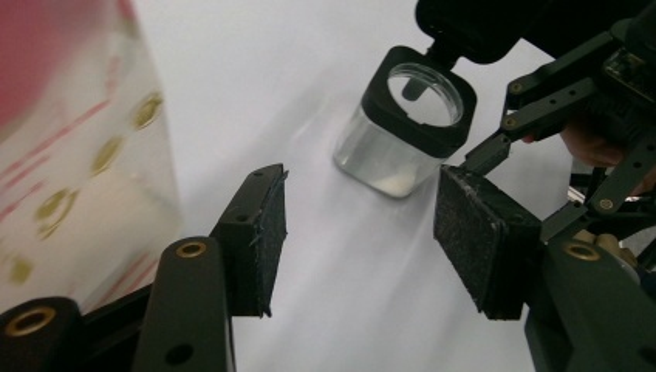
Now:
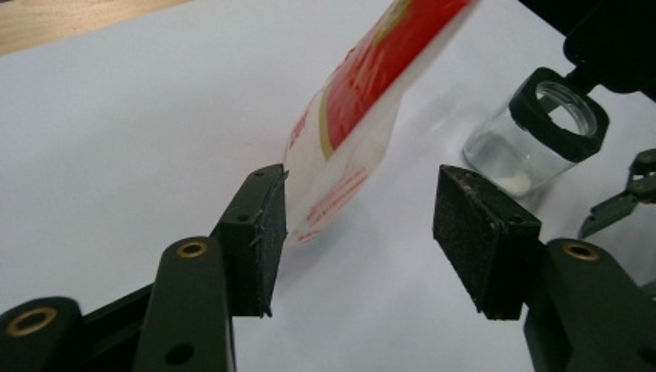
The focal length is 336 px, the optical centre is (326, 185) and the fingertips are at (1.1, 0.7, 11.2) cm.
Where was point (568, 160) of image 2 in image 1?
[435, 157]
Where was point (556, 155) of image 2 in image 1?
[422, 154]
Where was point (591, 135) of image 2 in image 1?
[457, 123]
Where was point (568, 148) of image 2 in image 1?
[432, 145]
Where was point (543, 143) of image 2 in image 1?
[407, 142]
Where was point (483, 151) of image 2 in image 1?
[357, 153]
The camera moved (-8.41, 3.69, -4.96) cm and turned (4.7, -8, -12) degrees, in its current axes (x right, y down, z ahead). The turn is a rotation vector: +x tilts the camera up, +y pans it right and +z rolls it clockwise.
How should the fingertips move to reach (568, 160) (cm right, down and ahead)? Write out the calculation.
Match in image 1: (435, 157)
Lens distortion: small
Corrected for the turn = (435, 157) rotated by (-4.7, 8, 12) degrees = (490, 213)
Parallax in x = 490 - 568 = -78 px
Pixels from centre = 490 - 326 = 164 px
Depth = (focal length * move right - pixels from centre * move ahead) / parallax = (336 * (-8.41) - 164 * (-4.96)) / (-78) = (-2825.76 - (-813.44)) / (-78) = -2012.32 / (-78) = 25.8 cm
Right of the camera ≈ 18.8 cm
Down from the camera ≈ -1.9 cm
Offset = (right, down, depth) - fingertips = (18.8, -1.9, 25.8) - (1.1, 0.7, 11.2) = (17.7, -2.6, 14.6) cm
Between the fingers? no
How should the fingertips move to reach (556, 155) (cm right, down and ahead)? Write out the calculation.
Match in image 1: (422, 154)
Lens distortion: small
Corrected for the turn = (422, 154) rotated by (-4.7, 8, 12) degrees = (476, 207)
Parallax in x = 476 - 556 = -80 px
Pixels from centre = 476 - 326 = 150 px
Depth = (focal length * move right - pixels from centre * move ahead) / parallax = (336 * (-8.41) - 150 * (-4.96)) / (-80) = (-2825.76 - (-744)) / (-80) = -2081.76 / (-80) = 26.0 cm
Right of the camera = (x - centre x) * depth / focal length = (556 - 326) * 26.0 / 336 = 17.8 cm
Down from the camera = (y - centre y) * depth / focal length = (155 - 185) * 26.0 / 336 = -2.3 cm
Offset = (right, down, depth) - fingertips = (17.8, -2.3, 26.0) - (1.1, 0.7, 11.2) = (16.7, -3.0, 14.8) cm
Between the fingers? no
